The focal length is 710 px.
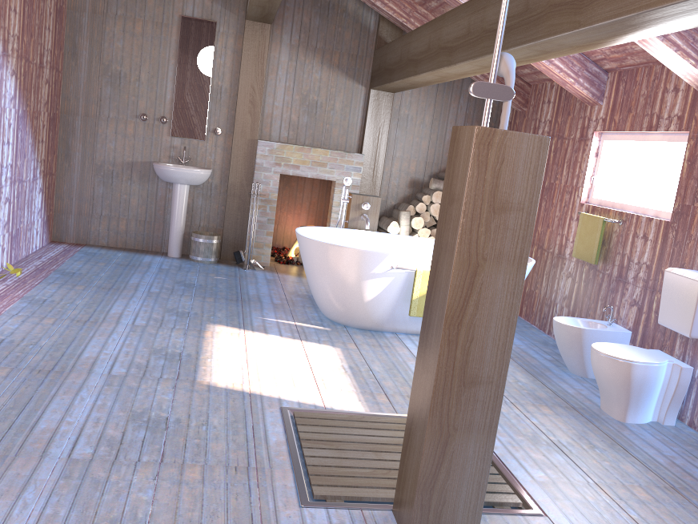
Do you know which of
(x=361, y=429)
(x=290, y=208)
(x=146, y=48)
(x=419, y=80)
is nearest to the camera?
(x=361, y=429)

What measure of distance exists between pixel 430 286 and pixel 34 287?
3880mm

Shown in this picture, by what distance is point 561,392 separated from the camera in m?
4.55

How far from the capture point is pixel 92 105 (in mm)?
7172

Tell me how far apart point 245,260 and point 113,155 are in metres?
1.71

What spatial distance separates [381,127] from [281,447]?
5016mm

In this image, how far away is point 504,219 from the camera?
2332mm

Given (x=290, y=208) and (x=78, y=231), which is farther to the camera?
(x=290, y=208)

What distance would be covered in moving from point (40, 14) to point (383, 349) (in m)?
4.14

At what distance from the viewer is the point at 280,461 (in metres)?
3.03

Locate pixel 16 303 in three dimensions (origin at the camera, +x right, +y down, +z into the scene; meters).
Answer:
(-2.28, 0.28, 4.88)

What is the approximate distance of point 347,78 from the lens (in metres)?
7.54

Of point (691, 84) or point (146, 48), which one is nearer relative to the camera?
point (691, 84)

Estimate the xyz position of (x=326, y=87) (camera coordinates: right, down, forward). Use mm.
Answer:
(-240, -1837, 7521)

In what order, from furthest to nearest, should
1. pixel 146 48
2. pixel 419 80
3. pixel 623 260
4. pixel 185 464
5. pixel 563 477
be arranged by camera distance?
pixel 146 48
pixel 419 80
pixel 623 260
pixel 563 477
pixel 185 464

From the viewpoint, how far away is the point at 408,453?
2602mm

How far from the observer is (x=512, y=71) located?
2.55 metres

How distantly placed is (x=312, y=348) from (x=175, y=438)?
5.68ft

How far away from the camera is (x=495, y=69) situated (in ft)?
8.26

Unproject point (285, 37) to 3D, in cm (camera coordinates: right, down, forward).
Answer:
(-66, -232, 736)

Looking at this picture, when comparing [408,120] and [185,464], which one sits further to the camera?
[408,120]

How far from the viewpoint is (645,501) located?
313 centimetres

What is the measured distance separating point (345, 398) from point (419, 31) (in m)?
3.25
